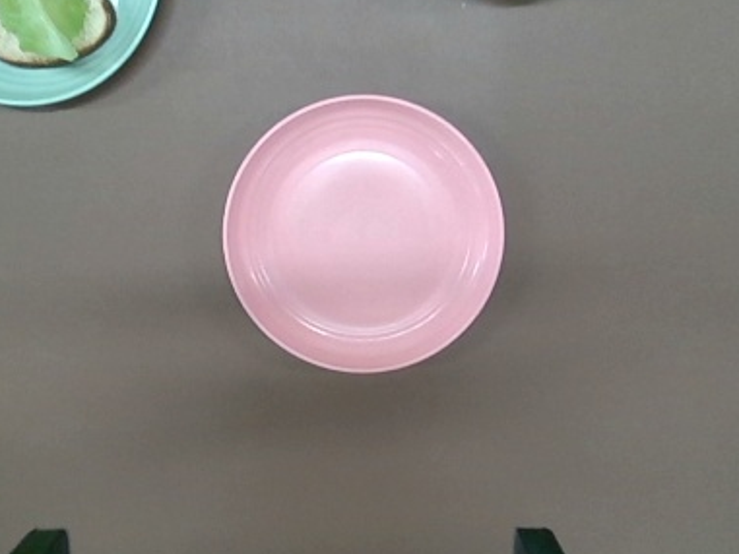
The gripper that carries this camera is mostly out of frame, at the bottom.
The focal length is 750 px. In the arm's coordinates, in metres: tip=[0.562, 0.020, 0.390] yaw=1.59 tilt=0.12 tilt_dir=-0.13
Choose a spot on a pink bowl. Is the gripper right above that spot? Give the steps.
Pink bowl: at (363, 215)
Where the gripper would land: (336, 238)
Error right in the picture ≈ 0.020 m
Error up in the picture ≈ 0.016 m
Picture right, in the arm's axes = (cos(yaw), sin(yaw)) = (cos(1.59), sin(1.59)) = (-0.019, 1.000)
Picture up, in the arm's axes = (-sin(yaw), cos(yaw)) = (-1.000, -0.019)
Move = error right × picture right + error up × picture up = 0.020 × (-0.019, 1.000) + 0.016 × (-1.000, -0.019) = (-0.016, 0.020) m
Goal = tip + move = (0.562, 0.020) + (-0.016, 0.020) = (0.546, 0.040) m
Distance to move = √((-0.016)² + 0.020²) = 0.026 m
Lined up (within 0.02 m)? 0.026 ≥ 0.02, so no
